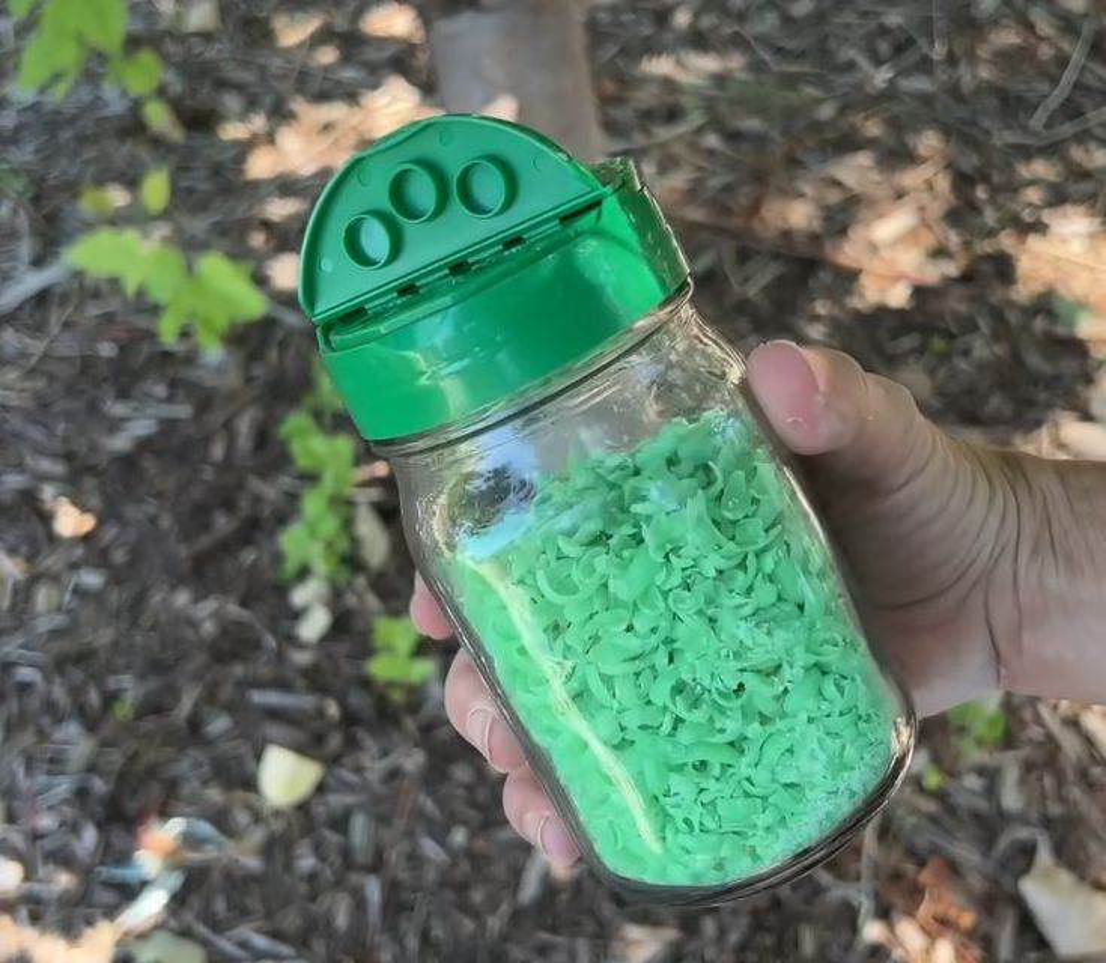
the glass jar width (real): 7.4 centimetres
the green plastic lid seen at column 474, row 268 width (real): 7.0 centimetres
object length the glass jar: 17.1 centimetres
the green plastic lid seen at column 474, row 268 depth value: 39.6 centimetres
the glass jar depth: 40.7 centimetres
